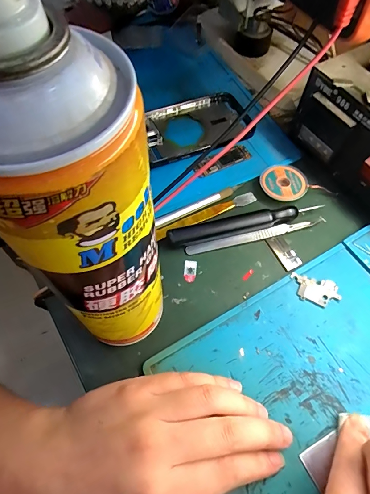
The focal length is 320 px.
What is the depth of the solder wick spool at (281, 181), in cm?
31.9
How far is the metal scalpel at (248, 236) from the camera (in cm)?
29.6
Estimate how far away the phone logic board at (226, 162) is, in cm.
33.4
